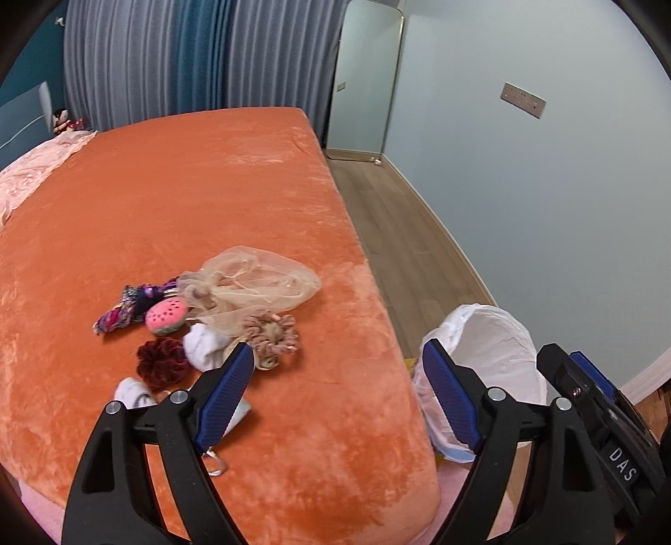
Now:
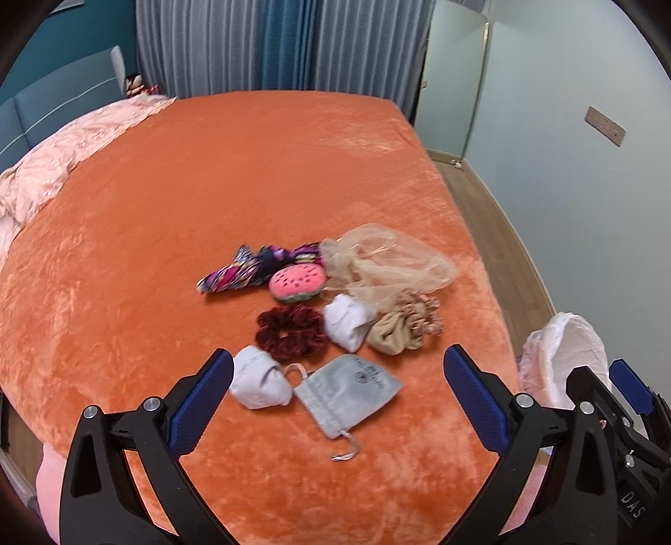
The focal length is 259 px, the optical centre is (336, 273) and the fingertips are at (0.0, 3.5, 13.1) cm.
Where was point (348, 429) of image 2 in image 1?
[210, 448]
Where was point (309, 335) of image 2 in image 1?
[170, 365]
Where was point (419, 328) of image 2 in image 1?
[262, 350]
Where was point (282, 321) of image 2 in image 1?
[154, 353]
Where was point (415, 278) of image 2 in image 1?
[270, 297]
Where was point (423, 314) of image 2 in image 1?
[275, 334]
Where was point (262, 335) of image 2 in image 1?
[139, 367]
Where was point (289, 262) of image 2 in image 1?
[159, 297]
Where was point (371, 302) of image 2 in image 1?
[224, 328]
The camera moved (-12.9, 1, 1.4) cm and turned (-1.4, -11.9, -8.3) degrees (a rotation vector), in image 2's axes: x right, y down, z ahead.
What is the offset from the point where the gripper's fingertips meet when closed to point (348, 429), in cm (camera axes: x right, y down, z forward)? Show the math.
In image 1: (210, 448)
Lens distortion: too large to triangulate
Depth by eye ≈ 22.8 cm
Right of the camera ≈ 1.2 cm
Down from the camera ≈ 15.9 cm
From the fingertips = (right, down, depth) − fingertips = (1.2, 15.9, 22.8) − (0.0, 3.5, 13.1) = (1.2, 12.4, 9.7) cm
Would the fingertips close on that exact spot? no
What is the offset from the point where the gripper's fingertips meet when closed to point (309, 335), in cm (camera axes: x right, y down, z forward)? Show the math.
In image 1: (170, 365)
Lens distortion: too large to triangulate
Depth by eye ≈ 28.1 cm
Right of the camera ≈ -2.9 cm
Down from the camera ≈ 6.9 cm
From the fingertips = (right, down, depth) − fingertips = (-2.9, 6.9, 28.1) − (0.0, 3.5, 13.1) = (-2.9, 3.4, 15.0) cm
Would the fingertips close on that exact spot? no
